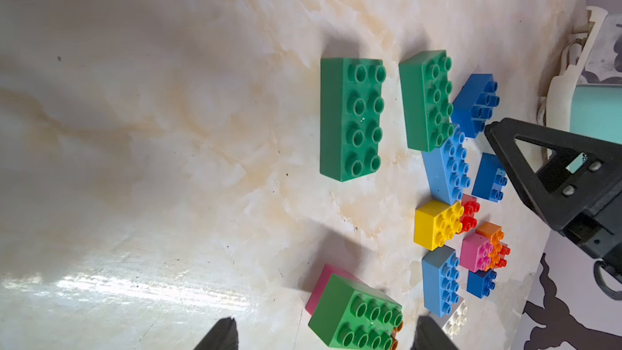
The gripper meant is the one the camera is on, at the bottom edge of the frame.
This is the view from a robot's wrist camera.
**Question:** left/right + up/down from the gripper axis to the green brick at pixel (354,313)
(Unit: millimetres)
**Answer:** 18 to the right and 53 down

